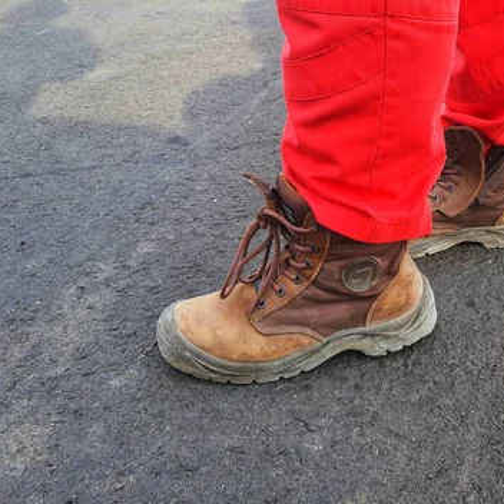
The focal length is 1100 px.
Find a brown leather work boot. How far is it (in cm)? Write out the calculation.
Pixel: (297, 301)
Endpoints: (156, 335), (423, 275)
Size in the image = √((423 − 156)² + (335 − 275)²) = 274 px
True size ≈ 28.5 cm
Distance from the camera = focal length × true size / size in the image = 1100 × 28.5 / 274 = 114.4 cm
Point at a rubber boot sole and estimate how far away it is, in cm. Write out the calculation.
Pixel: (305, 357)
Endpoints: (168, 362), (434, 325)
Size in the image = √((434 − 168)² + (362 − 325)²) = 269 px
True size ≈ 28.4 cm
Distance from the camera = focal length × true size / size in the image = 1100 × 28.4 / 269 = 116.1 cm
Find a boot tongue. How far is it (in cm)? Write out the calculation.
Pixel: (468, 166)
Endpoints: (454, 215), (470, 128)
Size in the image = √((470 − 454)² + (215 − 128)²) = 88 px
True size ≈ 10.7 cm
Distance from the camera = focal length × true size / size in the image = 1100 × 10.7 / 88 = 133.8 cm
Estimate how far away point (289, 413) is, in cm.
110.5
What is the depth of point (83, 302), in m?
1.26
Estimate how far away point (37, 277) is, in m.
1.31
